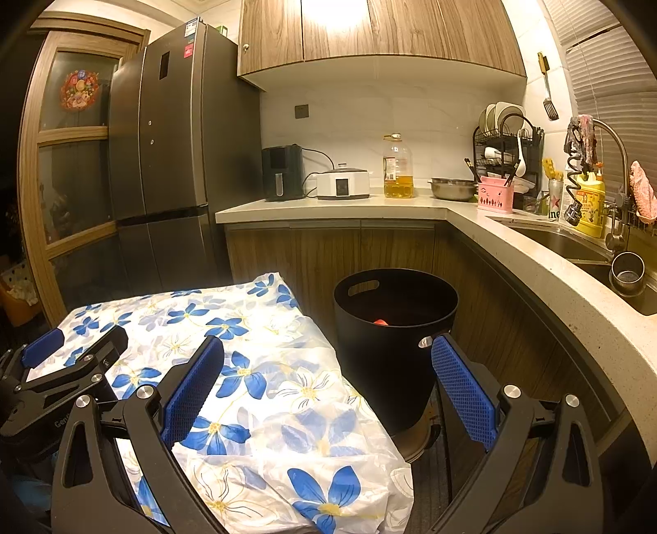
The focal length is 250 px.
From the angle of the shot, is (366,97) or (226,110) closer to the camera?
(226,110)

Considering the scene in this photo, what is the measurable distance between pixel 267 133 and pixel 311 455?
5.430 ft

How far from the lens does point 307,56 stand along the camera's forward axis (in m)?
0.917

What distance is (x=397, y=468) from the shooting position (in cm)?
21.0

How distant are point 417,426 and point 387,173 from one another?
1114mm

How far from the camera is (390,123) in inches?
50.78

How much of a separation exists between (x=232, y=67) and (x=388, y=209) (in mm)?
1122

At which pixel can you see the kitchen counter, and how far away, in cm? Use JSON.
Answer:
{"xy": [534, 255], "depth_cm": 32.6}

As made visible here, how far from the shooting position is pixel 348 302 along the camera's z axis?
52.0 cm

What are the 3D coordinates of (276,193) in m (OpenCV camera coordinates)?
(-0.259, -0.389, 1.262)

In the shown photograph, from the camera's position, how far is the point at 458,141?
48.78 inches

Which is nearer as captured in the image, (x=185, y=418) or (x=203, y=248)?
(x=185, y=418)

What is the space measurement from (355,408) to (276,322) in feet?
0.866

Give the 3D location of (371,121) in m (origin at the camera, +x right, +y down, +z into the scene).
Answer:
(0.262, -0.870, 1.306)

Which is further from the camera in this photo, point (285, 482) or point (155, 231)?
point (155, 231)

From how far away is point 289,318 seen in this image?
1.680 ft

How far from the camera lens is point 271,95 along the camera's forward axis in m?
1.334

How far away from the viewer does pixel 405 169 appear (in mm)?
1180

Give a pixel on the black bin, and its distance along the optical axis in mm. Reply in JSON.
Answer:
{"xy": [394, 329], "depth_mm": 333}
